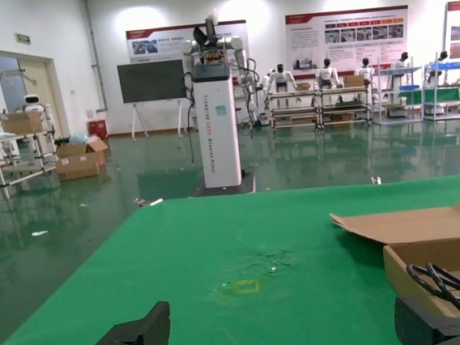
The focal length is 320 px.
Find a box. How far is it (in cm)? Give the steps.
Position in the image: (14, 123)
Edge pixels: (21, 112), (22, 133)
Size in pixels = sqrt((22 - 21)**2 + (133 - 112)**2) = 21 px
True size ~ 28.5 cm
Depth = focal length * true size / size in pixels = 320 * 28.5 / 21 = 434.3 cm
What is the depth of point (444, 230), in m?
0.574
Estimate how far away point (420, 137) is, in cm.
450.5
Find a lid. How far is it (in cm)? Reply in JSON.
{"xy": [456, 221], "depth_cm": 62.4}
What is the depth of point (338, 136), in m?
5.052
